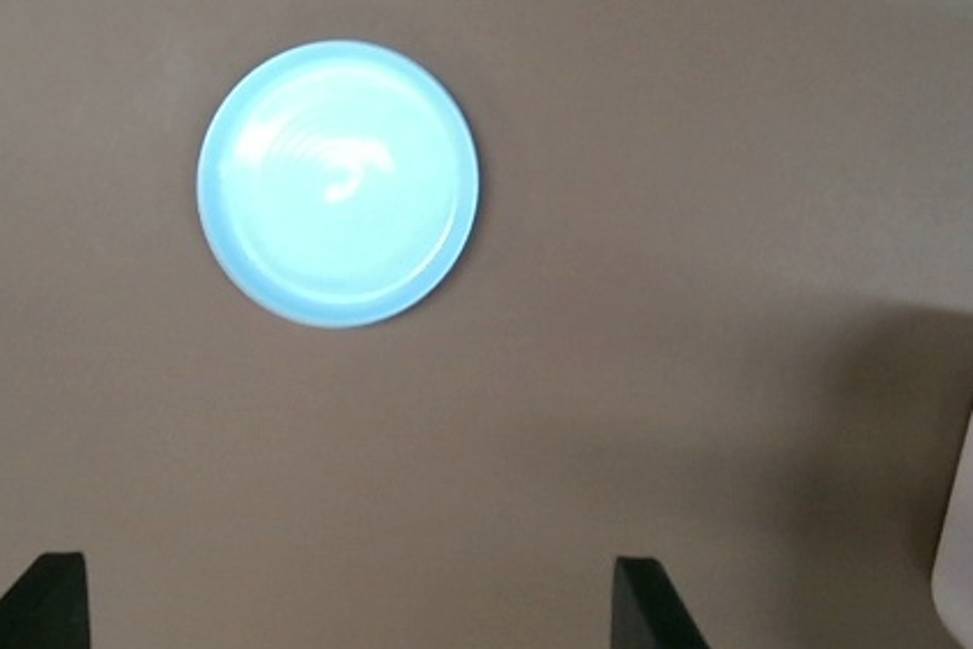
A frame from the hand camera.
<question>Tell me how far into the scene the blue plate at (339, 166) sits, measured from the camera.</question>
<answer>59.8 cm</answer>
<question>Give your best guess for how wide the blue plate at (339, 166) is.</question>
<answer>18.6 cm</answer>
